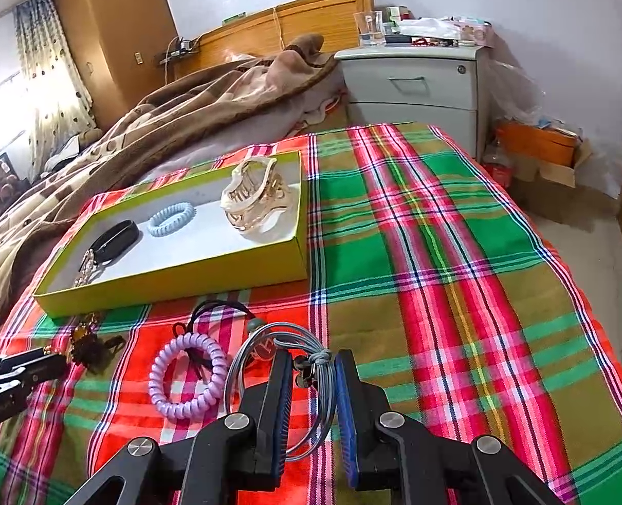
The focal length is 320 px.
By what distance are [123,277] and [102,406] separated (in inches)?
3.64

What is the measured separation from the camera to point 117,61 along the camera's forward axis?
1.455 meters

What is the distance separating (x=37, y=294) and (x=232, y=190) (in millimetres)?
230

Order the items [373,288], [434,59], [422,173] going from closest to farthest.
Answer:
[373,288], [422,173], [434,59]

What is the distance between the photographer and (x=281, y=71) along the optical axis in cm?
81.9

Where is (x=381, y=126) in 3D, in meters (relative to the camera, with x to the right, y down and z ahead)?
(0.094, -0.171, 0.397)

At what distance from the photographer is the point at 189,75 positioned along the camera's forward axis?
4.163 feet

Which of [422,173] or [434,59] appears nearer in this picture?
[422,173]

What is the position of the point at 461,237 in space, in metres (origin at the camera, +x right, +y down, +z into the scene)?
(0.106, -0.012, 0.205)

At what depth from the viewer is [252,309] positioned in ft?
0.642

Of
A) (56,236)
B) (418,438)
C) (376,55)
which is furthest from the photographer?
(376,55)

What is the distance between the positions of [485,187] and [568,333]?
0.509 feet

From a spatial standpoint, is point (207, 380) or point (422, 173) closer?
point (207, 380)

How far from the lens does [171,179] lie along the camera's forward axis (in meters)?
0.426

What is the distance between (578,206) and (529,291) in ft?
3.333

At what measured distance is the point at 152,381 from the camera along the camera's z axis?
0.156 metres

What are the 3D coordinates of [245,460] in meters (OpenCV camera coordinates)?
(-0.015, 0.048, 0.061)

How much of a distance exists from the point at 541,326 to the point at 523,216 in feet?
0.347

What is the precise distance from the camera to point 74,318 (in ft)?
0.757

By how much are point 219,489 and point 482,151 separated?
3.387 ft

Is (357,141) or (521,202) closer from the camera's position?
(357,141)

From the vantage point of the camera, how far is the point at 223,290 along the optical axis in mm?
211

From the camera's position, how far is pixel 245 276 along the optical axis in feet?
0.663
